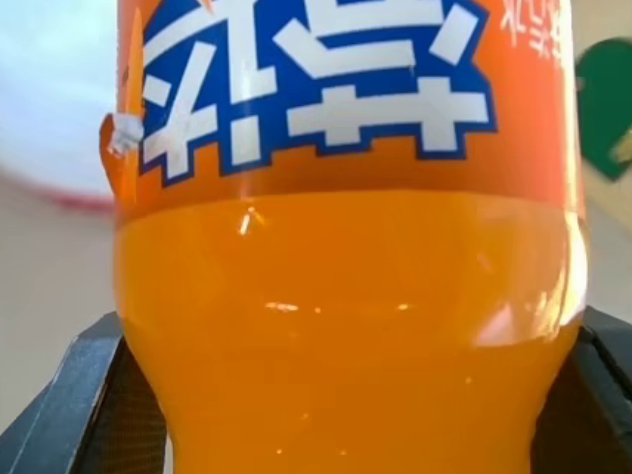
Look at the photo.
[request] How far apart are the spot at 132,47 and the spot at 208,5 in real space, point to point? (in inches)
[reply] 0.5 in
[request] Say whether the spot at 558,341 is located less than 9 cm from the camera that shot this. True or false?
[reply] True
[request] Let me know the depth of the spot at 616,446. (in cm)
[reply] 6.3 cm
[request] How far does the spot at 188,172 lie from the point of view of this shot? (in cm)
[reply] 6.3 cm
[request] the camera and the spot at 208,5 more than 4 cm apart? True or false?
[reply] True
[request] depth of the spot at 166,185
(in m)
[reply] 0.064 m
